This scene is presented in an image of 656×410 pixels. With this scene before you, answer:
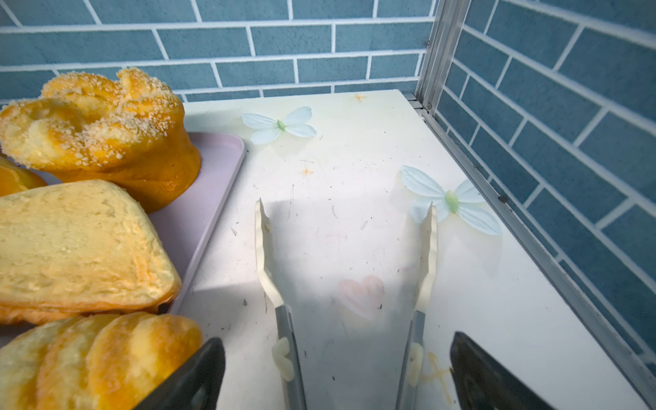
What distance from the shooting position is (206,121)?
331 mm

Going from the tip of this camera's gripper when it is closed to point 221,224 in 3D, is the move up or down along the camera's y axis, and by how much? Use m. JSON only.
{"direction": "up", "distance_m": 0.042}

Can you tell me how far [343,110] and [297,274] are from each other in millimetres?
264

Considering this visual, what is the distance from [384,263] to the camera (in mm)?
197

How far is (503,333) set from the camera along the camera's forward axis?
0.17 metres

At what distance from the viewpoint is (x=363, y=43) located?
371 mm

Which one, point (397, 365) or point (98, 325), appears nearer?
point (98, 325)

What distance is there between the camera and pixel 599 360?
15.6 cm

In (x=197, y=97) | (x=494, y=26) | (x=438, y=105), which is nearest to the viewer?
(x=494, y=26)

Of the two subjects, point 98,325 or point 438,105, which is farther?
point 438,105

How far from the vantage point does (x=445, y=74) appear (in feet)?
1.28

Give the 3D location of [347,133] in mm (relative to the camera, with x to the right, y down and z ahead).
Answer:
(20, -106, 321)

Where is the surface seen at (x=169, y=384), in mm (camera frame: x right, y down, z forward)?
(-50, 48, 69)

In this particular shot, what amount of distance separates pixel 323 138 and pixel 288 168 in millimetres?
73

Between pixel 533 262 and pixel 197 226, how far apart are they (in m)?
0.30

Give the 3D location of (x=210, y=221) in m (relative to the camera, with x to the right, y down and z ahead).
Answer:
(-0.111, 0.006, 0.208)

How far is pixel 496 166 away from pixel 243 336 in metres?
0.36

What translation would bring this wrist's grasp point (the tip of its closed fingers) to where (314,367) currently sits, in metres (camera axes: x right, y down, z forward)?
(-0.011, 0.041, 0.055)

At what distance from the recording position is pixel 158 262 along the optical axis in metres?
0.15

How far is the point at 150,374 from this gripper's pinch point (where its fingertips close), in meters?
0.08

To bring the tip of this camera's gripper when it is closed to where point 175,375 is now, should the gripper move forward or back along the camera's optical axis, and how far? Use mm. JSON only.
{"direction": "back", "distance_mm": 21}

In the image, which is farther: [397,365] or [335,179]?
[335,179]

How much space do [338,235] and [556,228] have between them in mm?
244

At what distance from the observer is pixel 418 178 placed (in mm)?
267

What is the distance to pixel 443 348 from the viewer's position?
0.16 m

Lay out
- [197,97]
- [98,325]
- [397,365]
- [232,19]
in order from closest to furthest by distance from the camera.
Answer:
[98,325], [397,365], [232,19], [197,97]

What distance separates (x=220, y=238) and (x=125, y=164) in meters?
0.09
